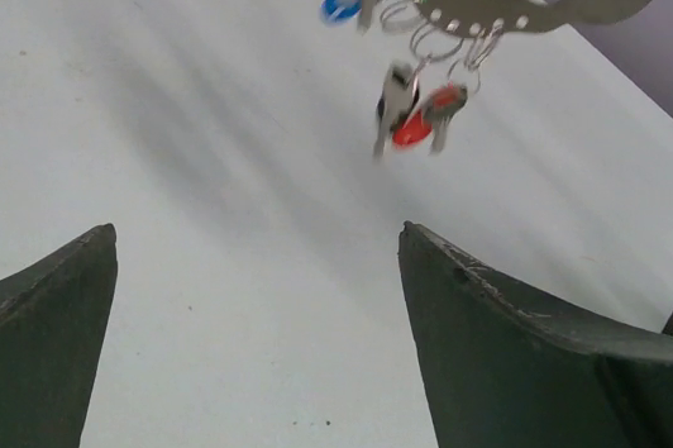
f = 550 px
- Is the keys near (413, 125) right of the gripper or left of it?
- Right
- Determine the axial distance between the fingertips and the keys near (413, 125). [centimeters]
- 11.7 centimeters
